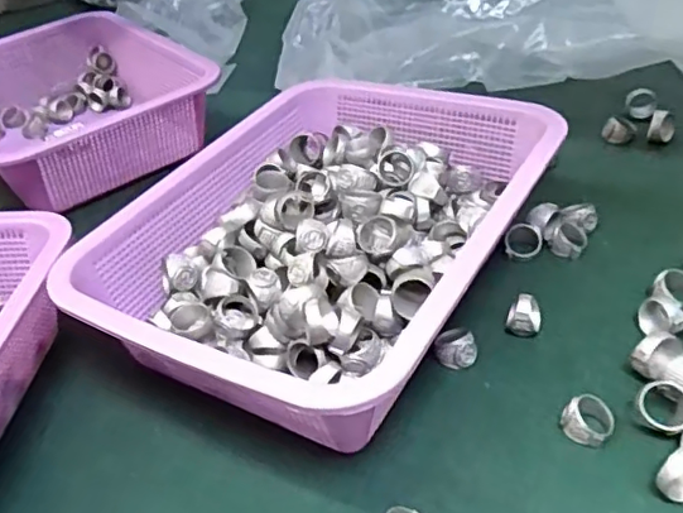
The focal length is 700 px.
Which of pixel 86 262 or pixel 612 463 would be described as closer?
pixel 612 463

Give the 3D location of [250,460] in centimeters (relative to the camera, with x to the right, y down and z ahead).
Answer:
(-5.1, 11.2, 39.0)

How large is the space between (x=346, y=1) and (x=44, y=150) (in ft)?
1.455

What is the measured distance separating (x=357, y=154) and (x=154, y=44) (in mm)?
313

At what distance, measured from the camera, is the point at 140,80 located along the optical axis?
0.729 meters

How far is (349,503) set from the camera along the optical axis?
1.177ft

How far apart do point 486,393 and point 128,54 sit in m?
0.549

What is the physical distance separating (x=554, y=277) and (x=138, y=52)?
1.621 feet

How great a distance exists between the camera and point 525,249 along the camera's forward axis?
0.490 metres

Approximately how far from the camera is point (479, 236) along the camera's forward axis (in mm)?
381

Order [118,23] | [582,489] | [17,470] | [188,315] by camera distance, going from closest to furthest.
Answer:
[582,489], [17,470], [188,315], [118,23]

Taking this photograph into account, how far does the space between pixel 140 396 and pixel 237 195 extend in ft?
0.526

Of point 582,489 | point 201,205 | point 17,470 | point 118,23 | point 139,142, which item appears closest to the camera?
point 582,489

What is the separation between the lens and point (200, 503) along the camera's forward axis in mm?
366

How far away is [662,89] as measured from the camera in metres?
0.647

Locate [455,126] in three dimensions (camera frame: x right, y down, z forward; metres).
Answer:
(0.083, -0.096, 0.521)

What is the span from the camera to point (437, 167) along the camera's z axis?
489 millimetres

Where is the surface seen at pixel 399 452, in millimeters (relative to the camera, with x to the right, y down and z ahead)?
(30, 104, 378)

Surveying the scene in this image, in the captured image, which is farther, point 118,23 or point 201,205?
point 118,23

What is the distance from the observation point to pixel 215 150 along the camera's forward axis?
1.622ft

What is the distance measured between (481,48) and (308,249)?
316 millimetres

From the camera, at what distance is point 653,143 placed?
23.19 inches

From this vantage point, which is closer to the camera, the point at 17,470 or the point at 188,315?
the point at 17,470
